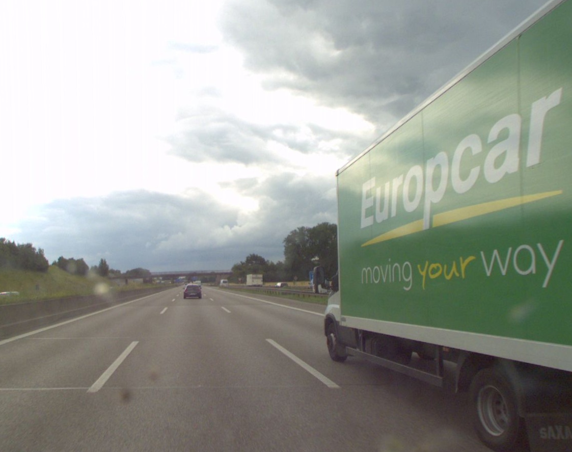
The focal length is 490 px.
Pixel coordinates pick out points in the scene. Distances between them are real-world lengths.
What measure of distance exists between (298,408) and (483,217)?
290cm

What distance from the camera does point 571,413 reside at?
3.87m

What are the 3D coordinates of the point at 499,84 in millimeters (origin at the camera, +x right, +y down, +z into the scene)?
(1600, -1066, 4496)

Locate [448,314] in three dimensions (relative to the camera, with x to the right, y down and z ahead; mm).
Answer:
(1484, 865, 5087)

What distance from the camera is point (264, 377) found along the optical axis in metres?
7.63

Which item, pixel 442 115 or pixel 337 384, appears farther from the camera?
pixel 337 384

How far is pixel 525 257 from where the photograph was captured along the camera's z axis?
4.07 metres

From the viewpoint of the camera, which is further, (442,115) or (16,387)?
(16,387)

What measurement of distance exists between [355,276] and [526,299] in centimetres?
457

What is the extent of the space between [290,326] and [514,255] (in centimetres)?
1302

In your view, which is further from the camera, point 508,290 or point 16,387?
point 16,387

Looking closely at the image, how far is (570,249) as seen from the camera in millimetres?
3658

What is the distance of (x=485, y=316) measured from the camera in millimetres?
4571

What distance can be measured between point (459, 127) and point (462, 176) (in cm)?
45

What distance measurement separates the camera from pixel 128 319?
65.2ft

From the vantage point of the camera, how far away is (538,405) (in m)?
4.19

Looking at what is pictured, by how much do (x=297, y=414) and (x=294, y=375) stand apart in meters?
2.36

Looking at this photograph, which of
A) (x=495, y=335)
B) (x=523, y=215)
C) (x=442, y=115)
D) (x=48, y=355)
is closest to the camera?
(x=523, y=215)

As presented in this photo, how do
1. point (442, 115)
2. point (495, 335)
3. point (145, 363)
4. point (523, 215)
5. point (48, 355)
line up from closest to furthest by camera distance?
point (523, 215), point (495, 335), point (442, 115), point (145, 363), point (48, 355)

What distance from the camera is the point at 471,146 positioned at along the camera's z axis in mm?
4831

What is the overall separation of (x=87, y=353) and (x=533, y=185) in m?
8.86

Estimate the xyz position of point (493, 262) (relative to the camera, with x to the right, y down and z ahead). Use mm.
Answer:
(1619, 326, 4466)

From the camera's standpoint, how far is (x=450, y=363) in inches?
259
